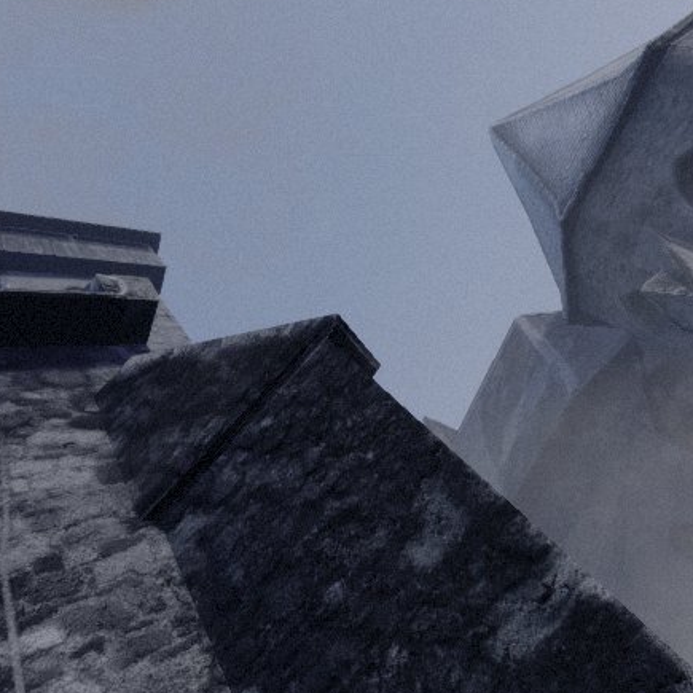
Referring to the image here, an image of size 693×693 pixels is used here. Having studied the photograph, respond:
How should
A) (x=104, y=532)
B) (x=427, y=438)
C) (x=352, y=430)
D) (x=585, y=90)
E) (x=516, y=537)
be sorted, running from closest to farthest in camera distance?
(x=516, y=537) → (x=427, y=438) → (x=352, y=430) → (x=104, y=532) → (x=585, y=90)

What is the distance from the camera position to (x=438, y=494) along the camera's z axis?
7.78ft

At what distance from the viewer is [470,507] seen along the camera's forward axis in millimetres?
2287

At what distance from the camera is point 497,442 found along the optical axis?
17.3 metres

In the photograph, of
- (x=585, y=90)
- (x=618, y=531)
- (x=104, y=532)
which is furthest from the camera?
(x=618, y=531)

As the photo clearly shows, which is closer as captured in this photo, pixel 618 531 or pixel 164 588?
pixel 164 588

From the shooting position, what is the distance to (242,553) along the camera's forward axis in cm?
271

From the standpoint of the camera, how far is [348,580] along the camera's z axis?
7.78ft

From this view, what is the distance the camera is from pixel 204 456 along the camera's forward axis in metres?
3.09

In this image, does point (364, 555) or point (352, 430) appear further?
point (352, 430)

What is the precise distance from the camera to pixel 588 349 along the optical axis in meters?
14.8

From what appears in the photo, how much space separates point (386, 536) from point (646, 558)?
13.2 m

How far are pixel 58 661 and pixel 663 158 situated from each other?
9820mm

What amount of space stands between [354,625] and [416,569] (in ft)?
1.21

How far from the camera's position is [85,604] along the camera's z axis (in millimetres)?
2519

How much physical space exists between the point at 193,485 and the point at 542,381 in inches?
561

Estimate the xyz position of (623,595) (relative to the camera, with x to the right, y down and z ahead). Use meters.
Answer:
(6.77, 6.12, 13.22)

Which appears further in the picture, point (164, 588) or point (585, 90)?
point (585, 90)

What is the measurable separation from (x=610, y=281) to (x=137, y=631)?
9.59 metres

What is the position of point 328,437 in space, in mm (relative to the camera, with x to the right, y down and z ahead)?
(-103, 488, 2753)

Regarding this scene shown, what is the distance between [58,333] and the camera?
4.25 metres

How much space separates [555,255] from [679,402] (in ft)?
12.0

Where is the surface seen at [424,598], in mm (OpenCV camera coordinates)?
(320, 1060, 2204)
